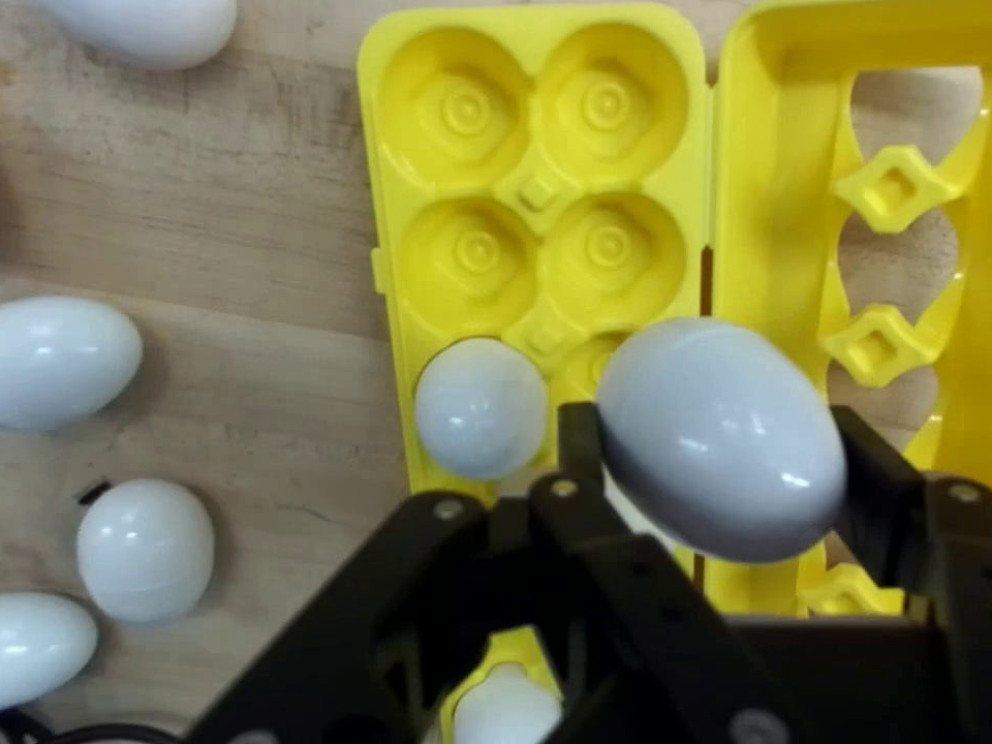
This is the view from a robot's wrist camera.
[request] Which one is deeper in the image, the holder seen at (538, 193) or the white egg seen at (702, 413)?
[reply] The holder.
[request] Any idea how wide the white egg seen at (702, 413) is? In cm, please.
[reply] 5.5 centimetres.
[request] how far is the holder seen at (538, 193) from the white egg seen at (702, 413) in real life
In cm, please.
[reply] 11.5 centimetres.
